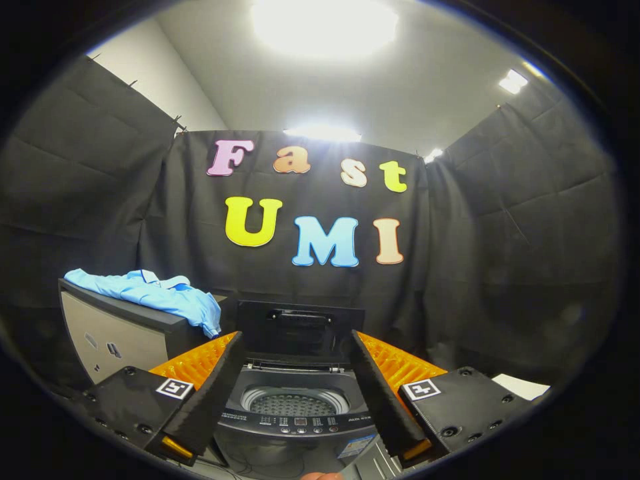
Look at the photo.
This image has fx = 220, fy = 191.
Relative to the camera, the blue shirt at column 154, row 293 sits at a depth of 32.9 cm.
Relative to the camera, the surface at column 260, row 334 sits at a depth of 52.5 cm.
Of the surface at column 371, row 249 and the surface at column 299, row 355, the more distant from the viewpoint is the surface at column 371, row 249.
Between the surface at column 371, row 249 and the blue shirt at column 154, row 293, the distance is 106.6 cm.
